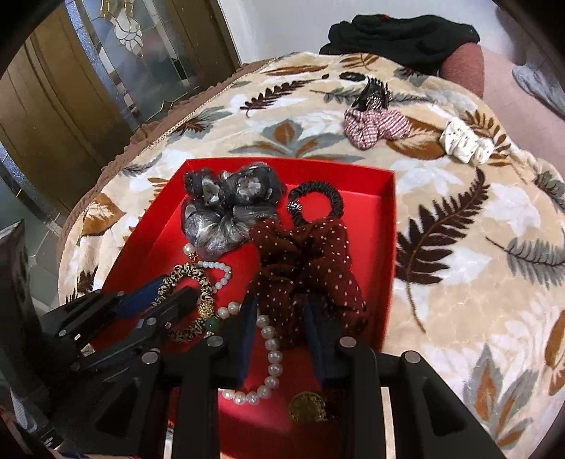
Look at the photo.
[INFO] pixel of the dotted scrunchie: <310, 268>
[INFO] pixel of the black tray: black tray not found
[INFO] the spot at <158, 252> depth (centimeters): 20.7
